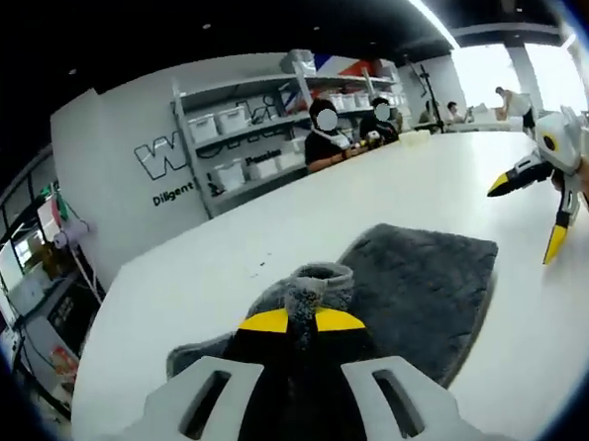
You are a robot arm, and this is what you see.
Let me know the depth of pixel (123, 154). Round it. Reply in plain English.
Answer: I'd say 1.7 m.
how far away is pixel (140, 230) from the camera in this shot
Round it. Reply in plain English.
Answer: About 1.9 m from the camera.
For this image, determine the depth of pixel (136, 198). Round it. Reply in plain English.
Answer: Somewhere near 1.9 m.
